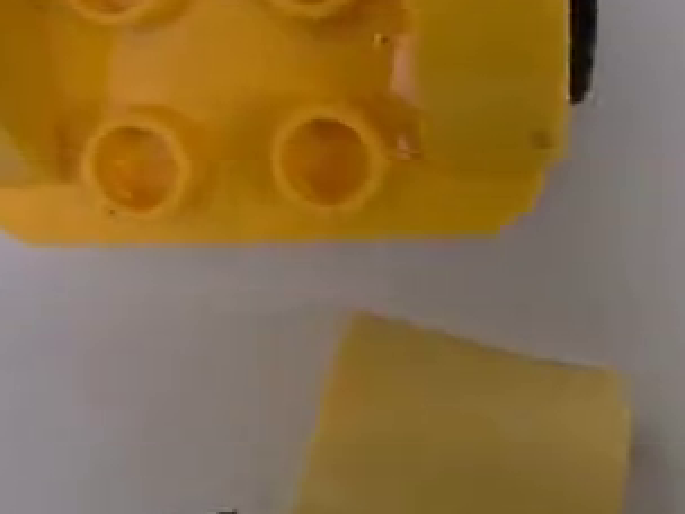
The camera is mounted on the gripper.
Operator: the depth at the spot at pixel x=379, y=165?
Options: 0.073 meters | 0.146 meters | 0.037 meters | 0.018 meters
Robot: 0.073 meters
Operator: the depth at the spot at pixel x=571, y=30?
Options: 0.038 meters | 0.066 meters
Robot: 0.066 meters
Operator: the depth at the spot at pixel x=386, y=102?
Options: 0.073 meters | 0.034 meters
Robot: 0.073 meters
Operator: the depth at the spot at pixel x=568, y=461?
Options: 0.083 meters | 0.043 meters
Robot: 0.083 meters
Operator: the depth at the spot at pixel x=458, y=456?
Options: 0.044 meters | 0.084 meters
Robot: 0.084 meters
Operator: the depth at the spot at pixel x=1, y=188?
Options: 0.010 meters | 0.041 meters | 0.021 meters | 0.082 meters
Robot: 0.082 meters
